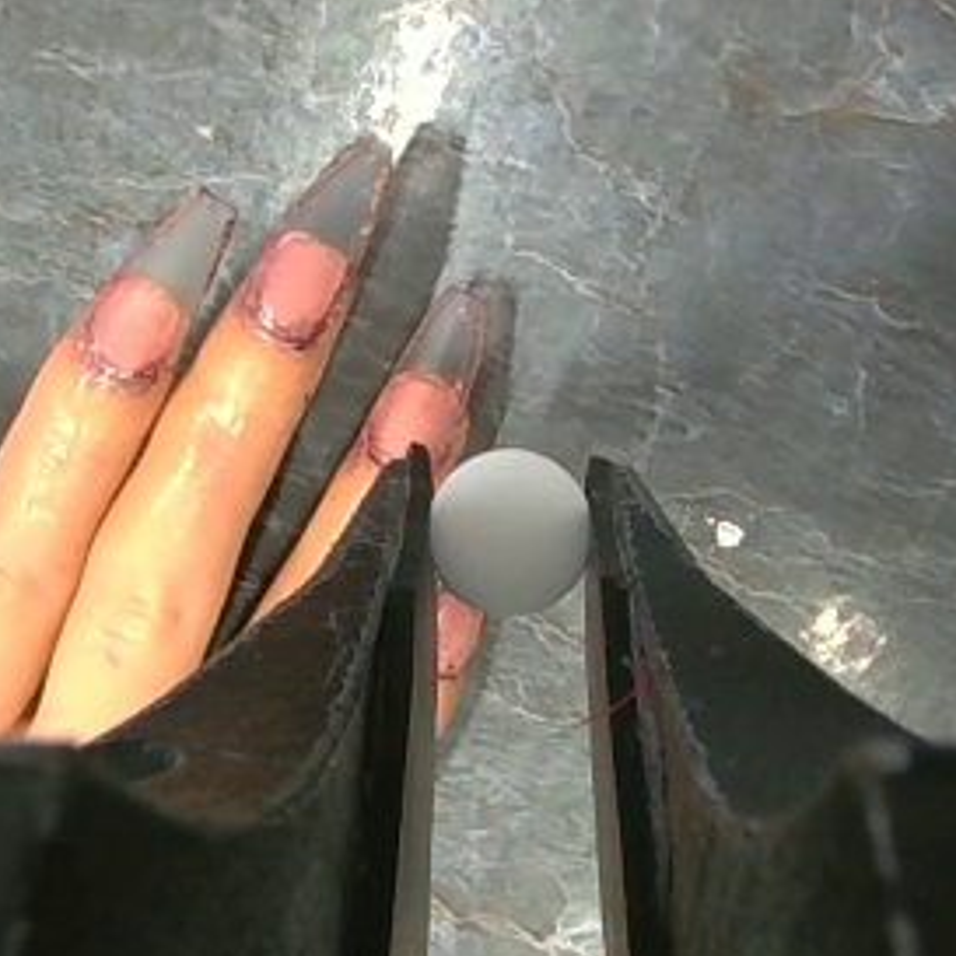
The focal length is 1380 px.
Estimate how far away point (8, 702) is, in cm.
17.5
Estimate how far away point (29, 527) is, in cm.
16.3
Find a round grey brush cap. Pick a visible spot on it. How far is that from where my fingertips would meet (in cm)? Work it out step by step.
Where the fingertips would meet: pixel (518, 499), depth: about 14.9 cm
Round grey brush cap: pixel (509, 513), depth: about 14.0 cm
Ahead = object depth - fingertip depth = 14.0 - 14.9 = -0.9 cm
Right of the fingertips: about -0.1 cm
Down from the fingertips: about 0.0 cm
Total distance = sqrt(ahead^2 + right^2 + down^2) = sqrt((-0.9)^2 + (-0.1)^2 + 0.0^2) = 0.9 cm
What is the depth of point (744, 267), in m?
0.161
